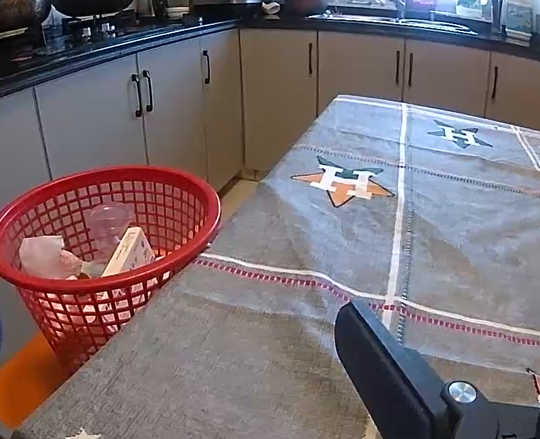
Do you think the surface at <443, 66> or the surface at <500, 192> is closer to the camera? The surface at <500, 192>.
Do you think the surface at <232, 132> or the surface at <442, 171> is closer to the camera? The surface at <442, 171>.
Do you think the surface at <423, 370> or the surface at <112, 98> is closer to the camera? The surface at <423, 370>.
What distance is the surface at <70, 160> from the camera at? 91.0 cm.
How far apart are the surface at <442, 171> and the surface at <500, 192> in real space, point to point? 7.6 cm.
Distance between the surface at <112, 98> and the surface at <443, 66> please 127.3 cm.
